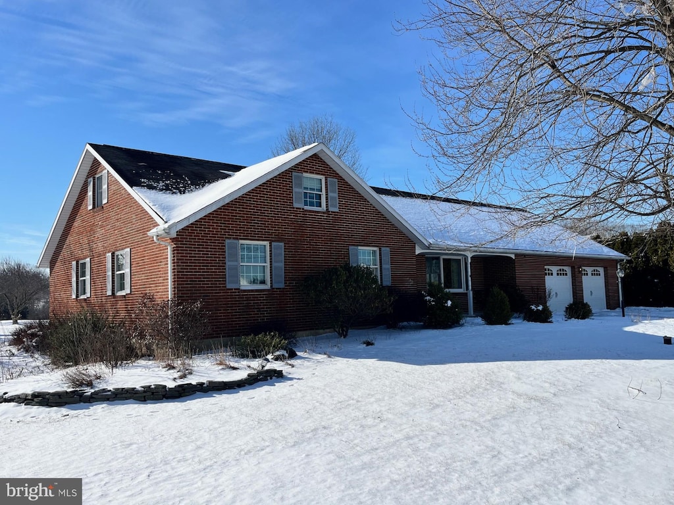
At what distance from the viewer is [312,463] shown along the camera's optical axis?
511cm

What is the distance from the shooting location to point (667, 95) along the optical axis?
22.6 ft

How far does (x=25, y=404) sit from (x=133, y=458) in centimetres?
353

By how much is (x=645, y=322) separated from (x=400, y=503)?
16.7 m

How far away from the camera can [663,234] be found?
425 inches

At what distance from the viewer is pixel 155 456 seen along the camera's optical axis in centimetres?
540

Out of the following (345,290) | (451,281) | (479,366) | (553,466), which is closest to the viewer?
(553,466)

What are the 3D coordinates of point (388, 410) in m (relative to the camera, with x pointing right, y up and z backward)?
(0.68, -2.07, -7.08)

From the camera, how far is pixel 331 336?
15.3 meters

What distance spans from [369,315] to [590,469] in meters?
10.1

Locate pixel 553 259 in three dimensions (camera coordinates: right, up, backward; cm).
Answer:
(947, -30, -2372)

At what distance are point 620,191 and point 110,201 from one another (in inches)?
557

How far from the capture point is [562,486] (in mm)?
4672

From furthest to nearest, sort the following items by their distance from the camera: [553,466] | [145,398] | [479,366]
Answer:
[479,366], [145,398], [553,466]

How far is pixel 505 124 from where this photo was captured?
7.68 meters

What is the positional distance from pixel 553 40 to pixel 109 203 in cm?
1363

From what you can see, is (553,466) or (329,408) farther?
(329,408)

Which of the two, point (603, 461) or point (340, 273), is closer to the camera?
point (603, 461)

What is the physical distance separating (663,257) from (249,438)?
91.6 feet

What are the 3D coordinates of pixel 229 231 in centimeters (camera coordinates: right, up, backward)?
(-275, 55, -1384)

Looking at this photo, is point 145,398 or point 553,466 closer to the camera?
point 553,466

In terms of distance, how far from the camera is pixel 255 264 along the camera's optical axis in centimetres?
1442

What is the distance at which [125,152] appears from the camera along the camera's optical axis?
17344 mm
